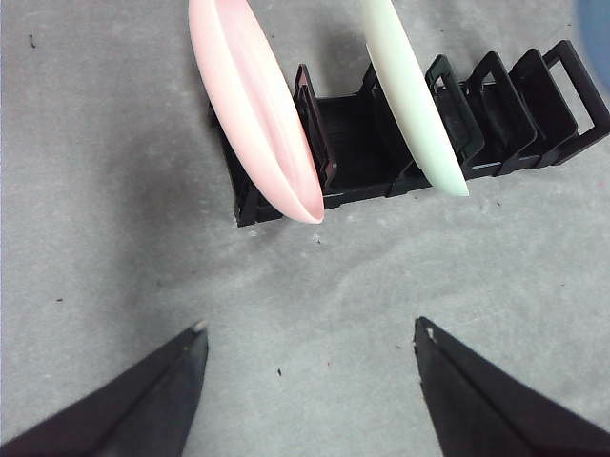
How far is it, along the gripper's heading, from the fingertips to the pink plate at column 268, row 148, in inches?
6.2 inches.

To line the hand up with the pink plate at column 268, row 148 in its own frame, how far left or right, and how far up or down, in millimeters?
Left by 28 millimeters and up by 26 millimeters.

